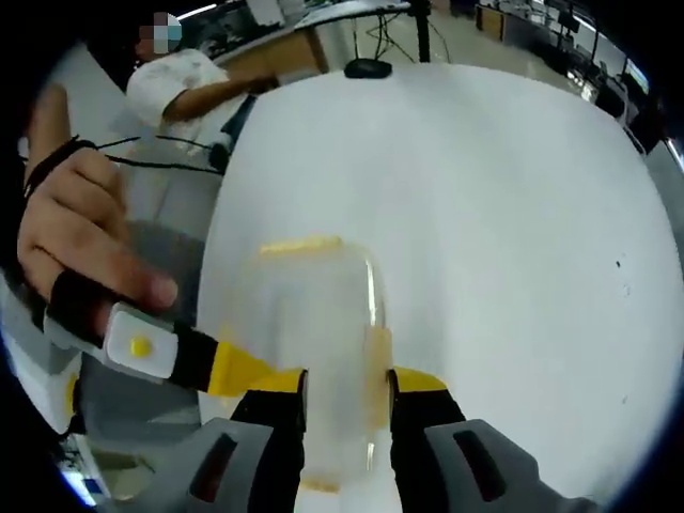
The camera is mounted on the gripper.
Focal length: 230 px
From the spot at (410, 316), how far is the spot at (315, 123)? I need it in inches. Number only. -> 12.1
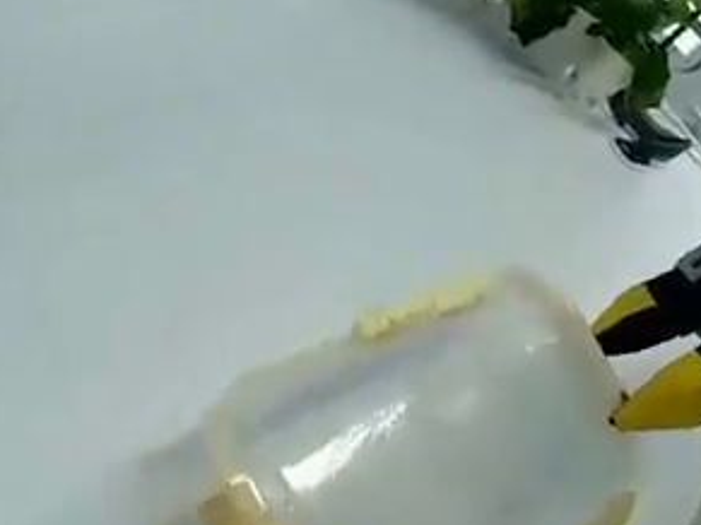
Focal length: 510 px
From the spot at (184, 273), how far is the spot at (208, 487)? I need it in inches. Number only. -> 3.6
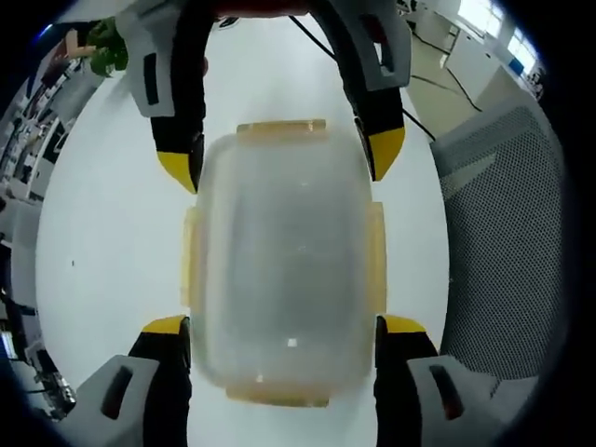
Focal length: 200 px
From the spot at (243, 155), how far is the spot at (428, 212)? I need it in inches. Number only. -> 7.4
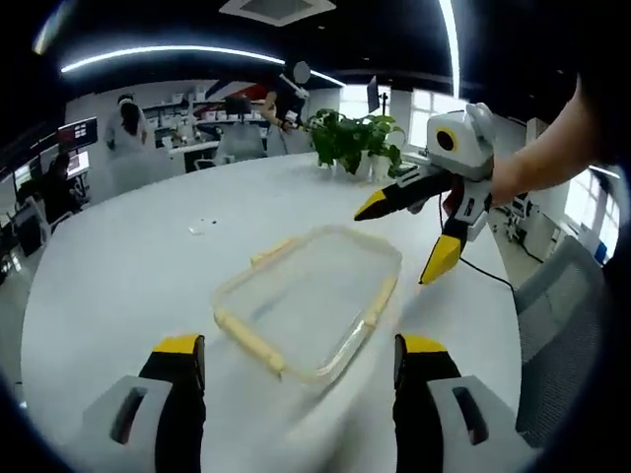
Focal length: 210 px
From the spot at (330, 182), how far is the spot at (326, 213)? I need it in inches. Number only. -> 11.0
